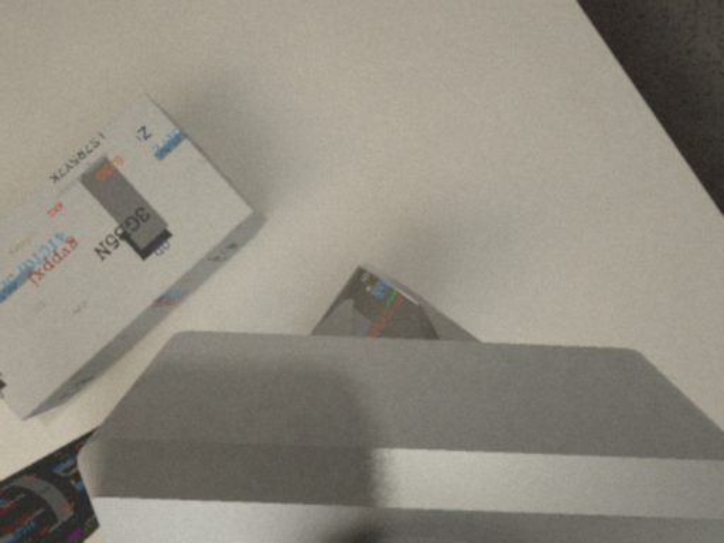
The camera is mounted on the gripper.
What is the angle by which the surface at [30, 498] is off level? 90°.
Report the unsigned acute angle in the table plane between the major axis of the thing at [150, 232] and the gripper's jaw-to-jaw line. 45°.
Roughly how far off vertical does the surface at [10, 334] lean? 90°.
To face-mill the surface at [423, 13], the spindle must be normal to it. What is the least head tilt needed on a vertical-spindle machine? 0°.
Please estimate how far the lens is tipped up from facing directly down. 2°.
